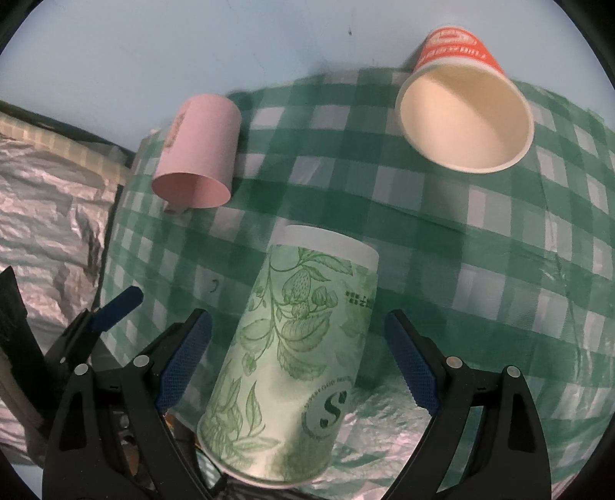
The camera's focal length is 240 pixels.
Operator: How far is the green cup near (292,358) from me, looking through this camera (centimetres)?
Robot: Close to 9.2 cm.
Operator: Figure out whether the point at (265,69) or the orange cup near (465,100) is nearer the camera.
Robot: The orange cup near (465,100) is in front.
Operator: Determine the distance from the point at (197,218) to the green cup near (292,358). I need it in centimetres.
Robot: I'd say 18.7 cm.
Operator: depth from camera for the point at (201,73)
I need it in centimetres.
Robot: Somewhere near 21.0 cm.
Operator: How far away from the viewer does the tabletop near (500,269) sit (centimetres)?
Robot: 11.3 cm from the camera.
